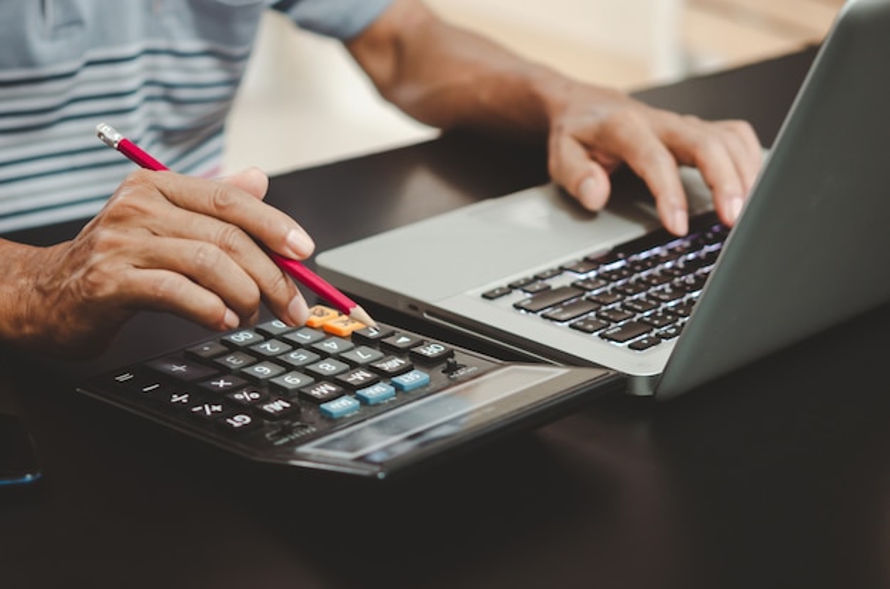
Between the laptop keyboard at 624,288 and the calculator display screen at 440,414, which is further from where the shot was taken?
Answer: The laptop keyboard
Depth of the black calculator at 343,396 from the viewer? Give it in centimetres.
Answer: About 75.1 centimeters
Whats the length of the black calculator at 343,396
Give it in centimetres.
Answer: About 21.0 centimeters
